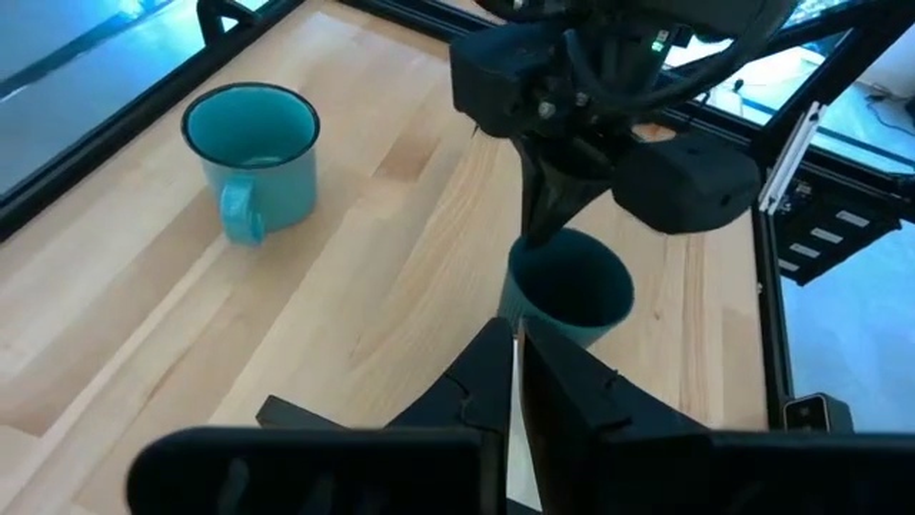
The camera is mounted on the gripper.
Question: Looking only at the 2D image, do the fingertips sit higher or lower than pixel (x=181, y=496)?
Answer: Higher.

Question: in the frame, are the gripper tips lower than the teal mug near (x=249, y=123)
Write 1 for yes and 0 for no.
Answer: 1.

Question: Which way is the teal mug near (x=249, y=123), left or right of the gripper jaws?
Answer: Left.

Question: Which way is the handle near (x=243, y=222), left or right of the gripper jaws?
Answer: Left.

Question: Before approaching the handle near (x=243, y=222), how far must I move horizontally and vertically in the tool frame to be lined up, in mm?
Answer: Left 195 mm and down 46 mm.

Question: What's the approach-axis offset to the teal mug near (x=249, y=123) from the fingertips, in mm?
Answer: 380 mm.

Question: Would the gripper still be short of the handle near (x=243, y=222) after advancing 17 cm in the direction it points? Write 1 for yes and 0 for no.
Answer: 1

